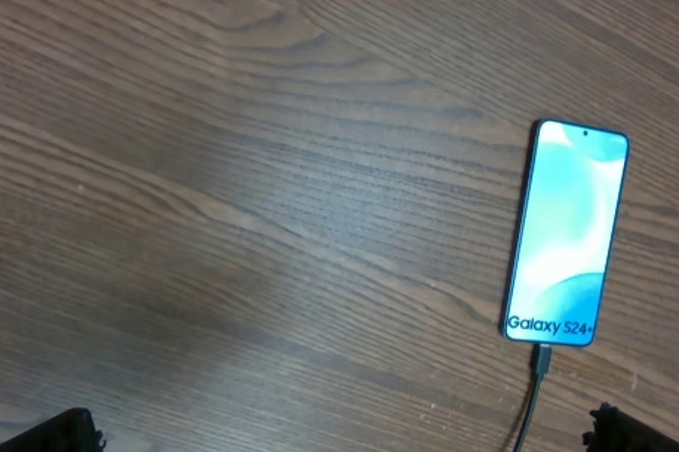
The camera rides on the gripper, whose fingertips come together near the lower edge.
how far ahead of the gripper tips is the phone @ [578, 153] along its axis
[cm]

Still 26.7 cm.

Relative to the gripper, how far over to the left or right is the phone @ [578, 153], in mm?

174 mm to the right, approximately.

